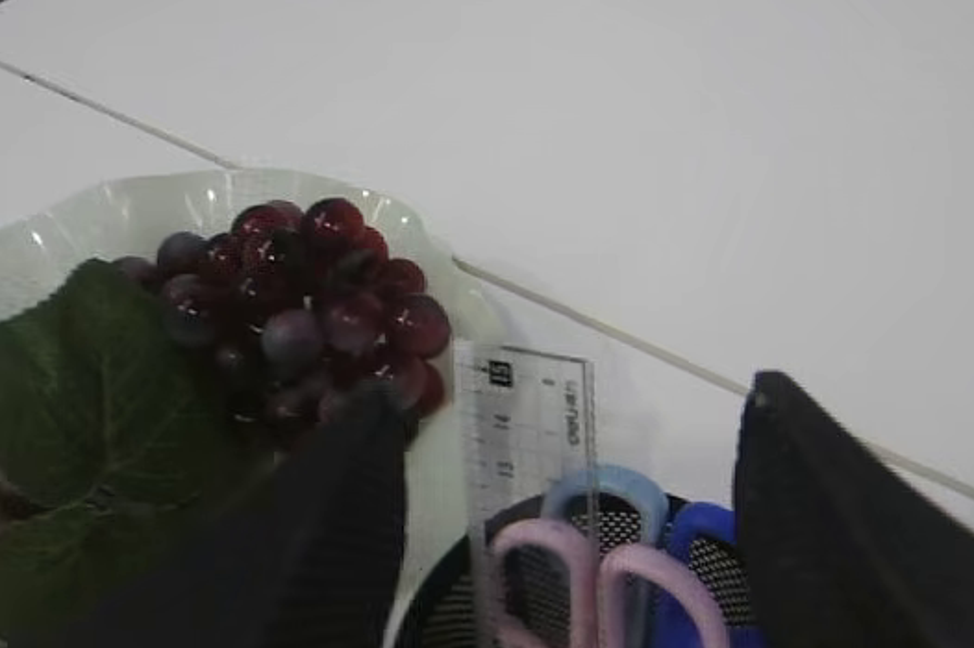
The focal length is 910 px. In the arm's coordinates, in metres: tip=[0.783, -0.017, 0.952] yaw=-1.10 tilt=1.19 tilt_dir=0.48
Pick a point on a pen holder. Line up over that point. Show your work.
Pen holder: pixel (450, 623)
Spot straight below the gripper: (570, 614)
Offset right in the image: about -0.024 m
Offset up in the image: about 0.003 m
Image right, in the arm's axes = (cos(yaw), sin(yaw)) = (cos(-1.10), sin(-1.10)) = (0.454, -0.891)
Image up, in the arm's axes = (-sin(yaw), cos(yaw)) = (0.891, 0.454)
Move = offset right * image right + offset up * image up = -0.024 * (0.454, -0.891) + 0.003 * (0.891, 0.454) = (-0.008, 0.023) m
Goal = tip + move = (0.783, -0.017) + (-0.008, 0.023) = (0.775, 0.006) m
Length of the move = sqrt((-0.008)^2 + 0.023^2) = 0.024 m
Lined up to begin with (within 0.02 m)? 0.024 >= 0.02, so no
